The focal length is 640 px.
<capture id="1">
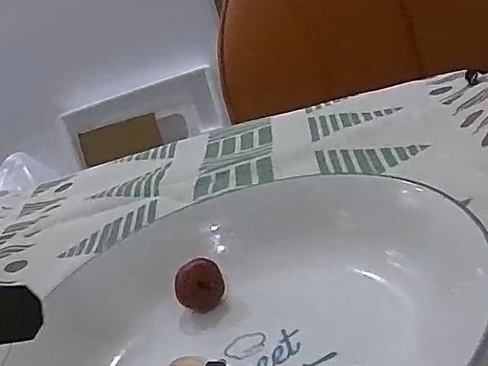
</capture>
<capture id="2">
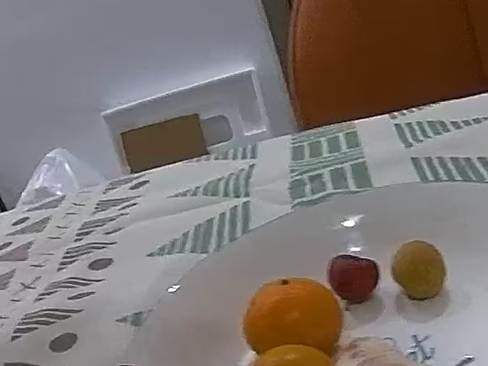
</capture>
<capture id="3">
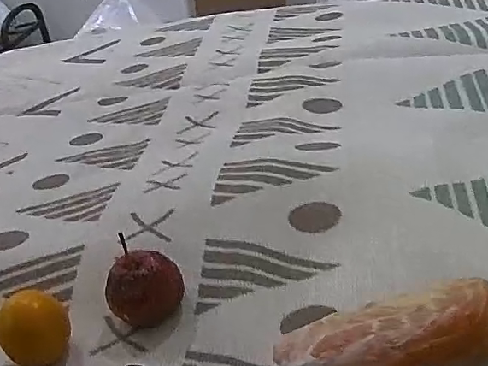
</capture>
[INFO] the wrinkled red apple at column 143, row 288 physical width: 1.0 in
